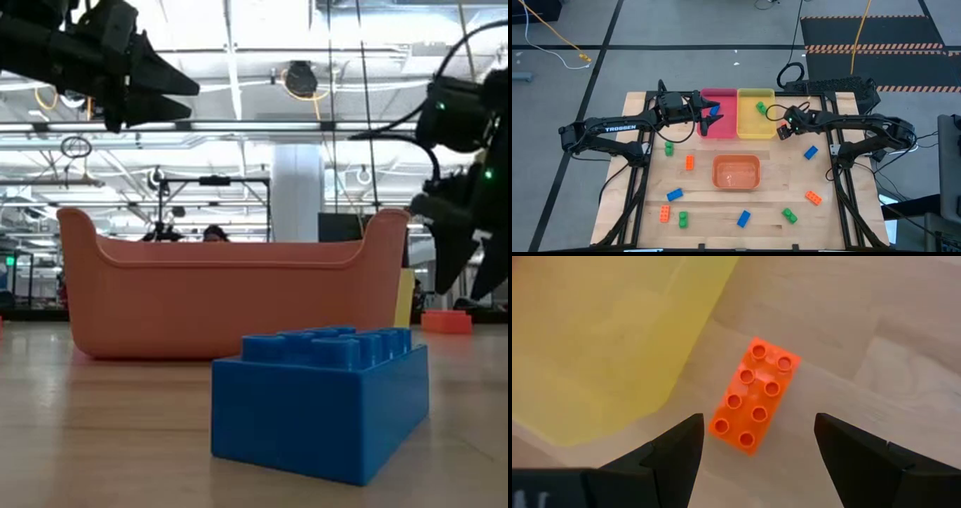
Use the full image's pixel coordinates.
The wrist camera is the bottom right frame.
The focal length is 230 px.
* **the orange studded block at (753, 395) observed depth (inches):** 5
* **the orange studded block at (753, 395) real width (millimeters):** 29
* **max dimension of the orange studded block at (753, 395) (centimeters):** 6
